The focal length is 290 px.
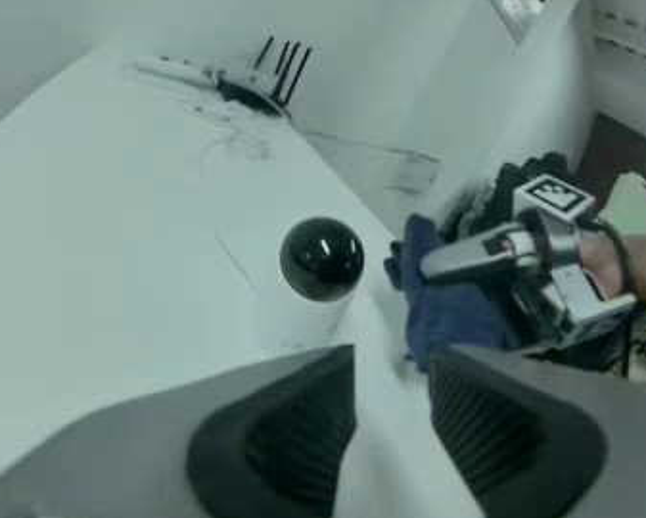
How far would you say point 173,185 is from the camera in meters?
0.351

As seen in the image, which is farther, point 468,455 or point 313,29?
point 313,29

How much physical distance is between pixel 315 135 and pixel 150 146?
70.5 cm

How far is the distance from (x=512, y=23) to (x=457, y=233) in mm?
1416

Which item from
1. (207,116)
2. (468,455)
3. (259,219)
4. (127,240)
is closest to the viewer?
(468,455)

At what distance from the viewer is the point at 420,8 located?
87.2 cm

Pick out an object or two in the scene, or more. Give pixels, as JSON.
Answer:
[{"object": "cloth", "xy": [436, 306]}]

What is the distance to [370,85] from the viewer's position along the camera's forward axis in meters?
1.066

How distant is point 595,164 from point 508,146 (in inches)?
97.01

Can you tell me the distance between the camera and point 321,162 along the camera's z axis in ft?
2.112

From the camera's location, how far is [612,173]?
2.453m

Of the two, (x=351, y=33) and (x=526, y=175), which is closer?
(x=351, y=33)

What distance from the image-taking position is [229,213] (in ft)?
1.180

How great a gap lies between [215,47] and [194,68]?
0.136 meters

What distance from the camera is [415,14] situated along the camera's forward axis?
88.3 centimetres

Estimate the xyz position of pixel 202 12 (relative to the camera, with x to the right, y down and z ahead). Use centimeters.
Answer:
(-40.6, -72.0, 67.6)

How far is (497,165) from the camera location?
5.753 feet

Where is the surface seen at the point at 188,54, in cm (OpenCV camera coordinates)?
(-45.3, -61.7, 75.6)
